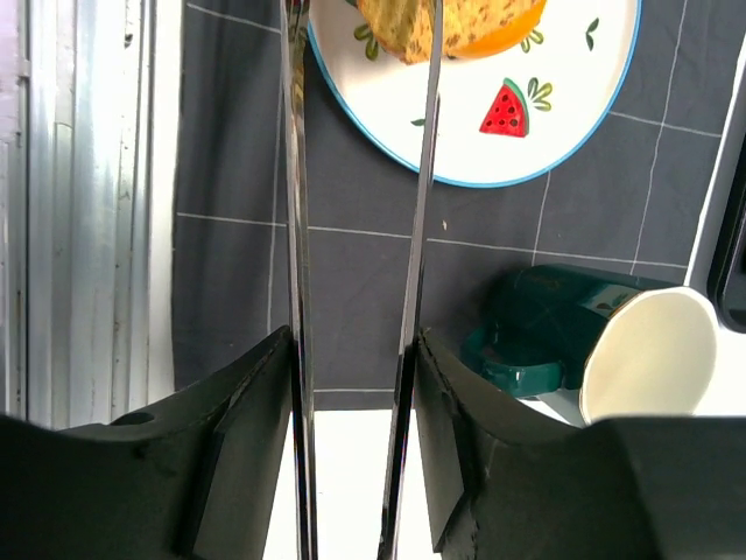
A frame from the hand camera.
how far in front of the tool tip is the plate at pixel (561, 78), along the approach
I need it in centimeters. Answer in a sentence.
In the pointing direction, the distance still to close between the jaws and the plate at pixel (561, 78) is 19.5 centimeters.
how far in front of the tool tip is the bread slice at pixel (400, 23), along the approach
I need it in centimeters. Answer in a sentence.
In the pointing direction, the distance still to close between the jaws and the bread slice at pixel (400, 23) is 12.9 centimeters.
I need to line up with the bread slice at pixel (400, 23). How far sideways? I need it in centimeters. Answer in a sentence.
The lateral move that lines the hand up with the bread slice at pixel (400, 23) is 1.7 centimeters to the right.
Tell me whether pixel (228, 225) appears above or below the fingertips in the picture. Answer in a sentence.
In the picture, pixel (228, 225) is above the fingertips.
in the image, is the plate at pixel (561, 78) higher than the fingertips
Yes.
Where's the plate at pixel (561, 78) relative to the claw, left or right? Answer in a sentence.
Measured against the claw, the plate at pixel (561, 78) lies right.
